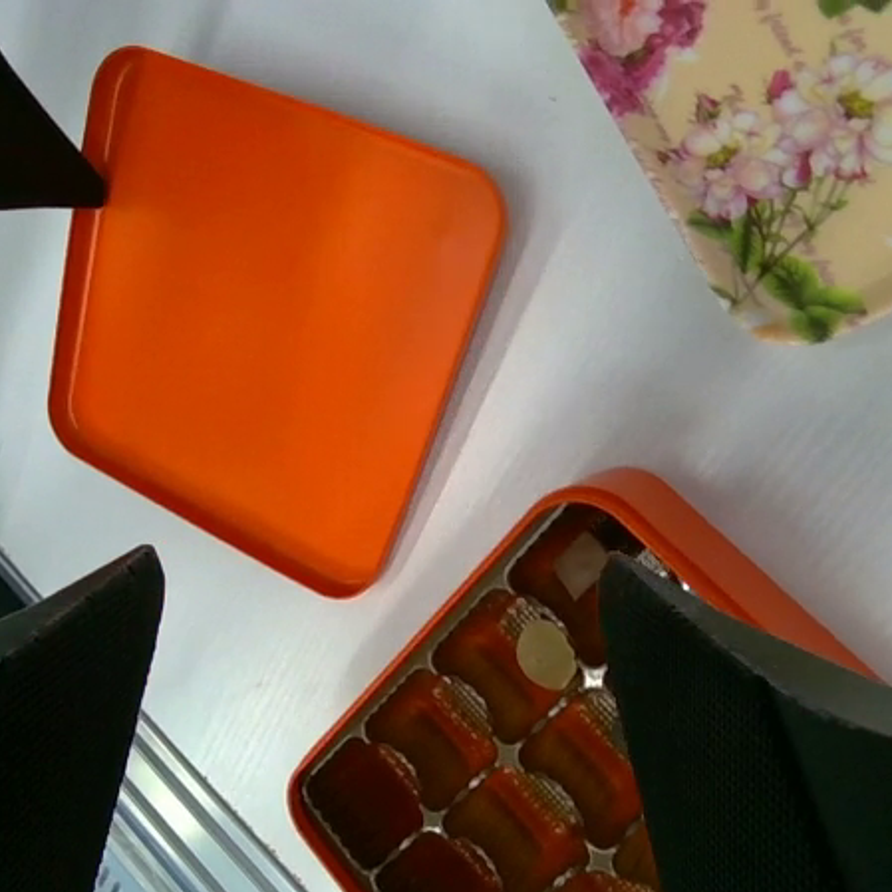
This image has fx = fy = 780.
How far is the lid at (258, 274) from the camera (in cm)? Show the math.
Physical size ≈ 19.2 cm
Opposite edges: (173, 510), (318, 110)
Size in the image = √((318 − 173)² + (510 − 110)²) = 425 px
Depth = focal length × physical size ÷ size in the image = 780 × 19.2 ÷ 425 = 35.2 cm
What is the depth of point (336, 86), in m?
0.32
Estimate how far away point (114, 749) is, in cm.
12.3
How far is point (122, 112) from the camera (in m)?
0.32
